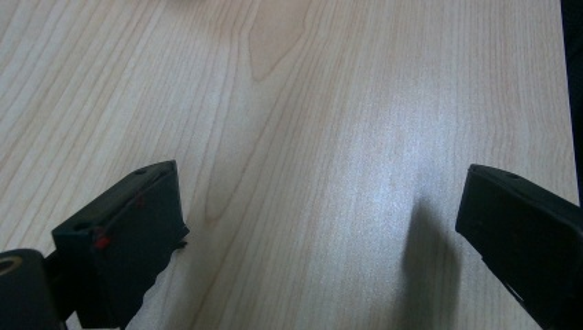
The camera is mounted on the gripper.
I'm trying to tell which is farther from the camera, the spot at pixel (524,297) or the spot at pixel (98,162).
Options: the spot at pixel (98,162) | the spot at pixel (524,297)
the spot at pixel (98,162)
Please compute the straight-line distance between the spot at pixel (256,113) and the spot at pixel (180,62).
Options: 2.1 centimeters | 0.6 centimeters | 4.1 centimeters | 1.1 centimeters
4.1 centimeters
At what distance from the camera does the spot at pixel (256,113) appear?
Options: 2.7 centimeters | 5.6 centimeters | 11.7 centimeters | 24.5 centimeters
11.7 centimeters
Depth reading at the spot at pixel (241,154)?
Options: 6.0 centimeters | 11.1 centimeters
11.1 centimeters
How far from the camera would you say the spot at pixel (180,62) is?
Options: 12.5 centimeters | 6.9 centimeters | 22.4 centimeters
12.5 centimeters
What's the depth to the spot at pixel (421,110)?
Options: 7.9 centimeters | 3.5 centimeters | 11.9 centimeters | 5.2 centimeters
11.9 centimeters
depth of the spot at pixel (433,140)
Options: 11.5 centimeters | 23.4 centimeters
11.5 centimeters
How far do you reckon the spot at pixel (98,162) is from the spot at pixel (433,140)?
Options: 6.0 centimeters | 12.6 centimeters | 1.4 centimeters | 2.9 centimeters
12.6 centimeters
